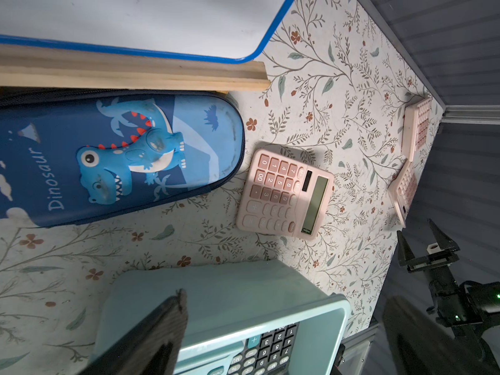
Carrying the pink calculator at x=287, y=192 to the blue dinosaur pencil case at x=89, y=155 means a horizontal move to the left in the frame.
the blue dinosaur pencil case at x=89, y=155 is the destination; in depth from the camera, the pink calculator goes closer
